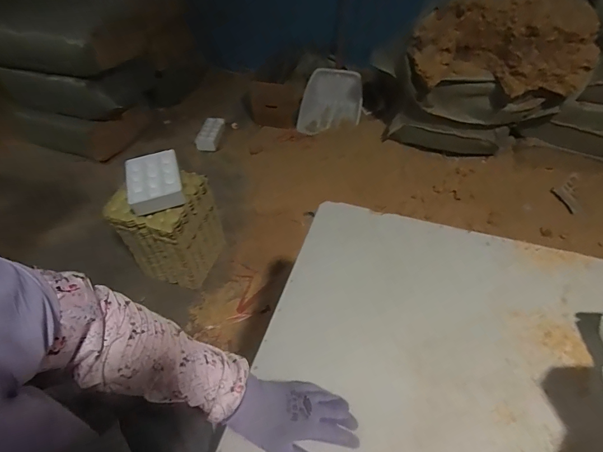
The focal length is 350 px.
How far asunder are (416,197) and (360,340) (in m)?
1.38

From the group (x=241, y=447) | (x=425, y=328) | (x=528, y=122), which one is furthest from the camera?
(x=528, y=122)

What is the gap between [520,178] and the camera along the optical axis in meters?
1.96

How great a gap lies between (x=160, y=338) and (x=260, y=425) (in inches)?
6.23

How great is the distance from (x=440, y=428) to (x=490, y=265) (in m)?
0.35

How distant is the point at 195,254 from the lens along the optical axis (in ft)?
4.87

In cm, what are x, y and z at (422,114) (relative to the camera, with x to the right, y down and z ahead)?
(67.4, -61.7, 195.9)

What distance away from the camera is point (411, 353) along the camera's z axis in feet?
2.12

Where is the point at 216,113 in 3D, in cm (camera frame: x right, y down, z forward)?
(-60.9, -80.7, 251.8)

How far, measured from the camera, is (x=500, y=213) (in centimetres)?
181.7

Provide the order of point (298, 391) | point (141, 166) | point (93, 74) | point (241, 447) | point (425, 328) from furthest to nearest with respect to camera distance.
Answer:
point (93, 74), point (141, 166), point (425, 328), point (241, 447), point (298, 391)

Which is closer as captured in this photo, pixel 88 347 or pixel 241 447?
pixel 88 347

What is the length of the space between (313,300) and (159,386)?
0.37 metres

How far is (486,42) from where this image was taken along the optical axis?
5.478 feet

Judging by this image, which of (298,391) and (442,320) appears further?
(442,320)

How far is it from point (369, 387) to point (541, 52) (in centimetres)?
158.1

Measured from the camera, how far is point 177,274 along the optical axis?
1540 millimetres

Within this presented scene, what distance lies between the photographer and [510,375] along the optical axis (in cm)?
60.2

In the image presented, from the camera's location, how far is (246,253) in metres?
1.69

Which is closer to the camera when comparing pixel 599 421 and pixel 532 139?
pixel 599 421

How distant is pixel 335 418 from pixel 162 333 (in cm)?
24.5

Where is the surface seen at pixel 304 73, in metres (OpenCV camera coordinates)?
(0.024, -1.098, 2.528)

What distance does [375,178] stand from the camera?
219.0cm
